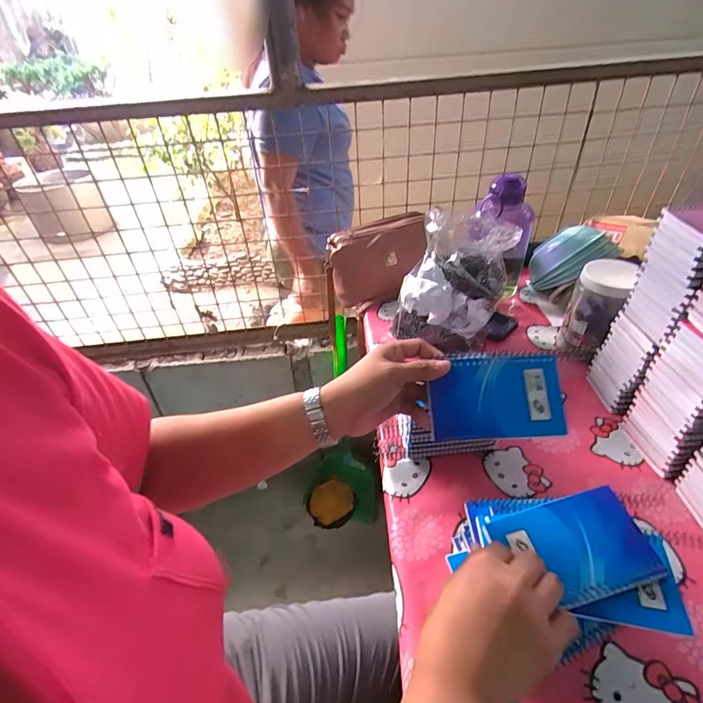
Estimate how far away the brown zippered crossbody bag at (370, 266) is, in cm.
87.9
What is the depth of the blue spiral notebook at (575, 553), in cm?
36.6
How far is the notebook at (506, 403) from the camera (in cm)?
39.3
